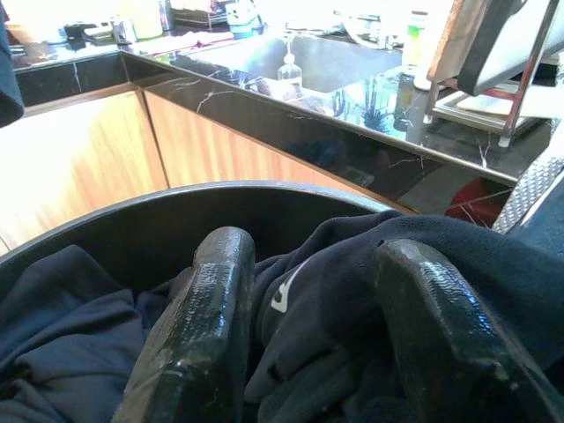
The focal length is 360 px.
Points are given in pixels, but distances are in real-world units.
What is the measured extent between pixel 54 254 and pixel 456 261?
21.1 cm

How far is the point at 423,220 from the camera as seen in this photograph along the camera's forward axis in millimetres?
117

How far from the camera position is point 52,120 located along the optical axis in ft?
3.368

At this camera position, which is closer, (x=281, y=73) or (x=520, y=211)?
(x=520, y=211)

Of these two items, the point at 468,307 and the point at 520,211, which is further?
the point at 520,211

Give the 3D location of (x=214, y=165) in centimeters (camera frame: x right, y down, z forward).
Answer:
(-19.1, -12.5, 97.7)

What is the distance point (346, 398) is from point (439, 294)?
67 millimetres

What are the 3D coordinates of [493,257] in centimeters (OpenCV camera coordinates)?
(5.9, 1.3, 10.1)

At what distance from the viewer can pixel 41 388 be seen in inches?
7.04

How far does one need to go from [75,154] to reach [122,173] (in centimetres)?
15.8

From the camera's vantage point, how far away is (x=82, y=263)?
216 mm

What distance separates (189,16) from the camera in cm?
127.3

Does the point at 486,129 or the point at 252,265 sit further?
the point at 486,129

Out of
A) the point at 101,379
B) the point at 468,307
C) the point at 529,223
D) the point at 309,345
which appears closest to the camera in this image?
the point at 468,307

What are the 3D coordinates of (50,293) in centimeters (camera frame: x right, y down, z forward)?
(-13.6, 4.8, 20.7)

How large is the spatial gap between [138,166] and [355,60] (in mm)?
804

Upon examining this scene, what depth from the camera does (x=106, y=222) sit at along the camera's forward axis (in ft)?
0.729

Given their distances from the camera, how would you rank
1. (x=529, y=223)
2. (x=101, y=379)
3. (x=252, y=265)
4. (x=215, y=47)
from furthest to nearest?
1. (x=215, y=47)
2. (x=529, y=223)
3. (x=101, y=379)
4. (x=252, y=265)

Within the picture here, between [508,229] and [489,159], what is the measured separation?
0.305ft

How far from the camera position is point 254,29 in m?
1.236

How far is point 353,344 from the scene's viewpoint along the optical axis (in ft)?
0.400

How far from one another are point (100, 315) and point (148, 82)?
0.973m

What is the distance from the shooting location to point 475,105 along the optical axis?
495 mm
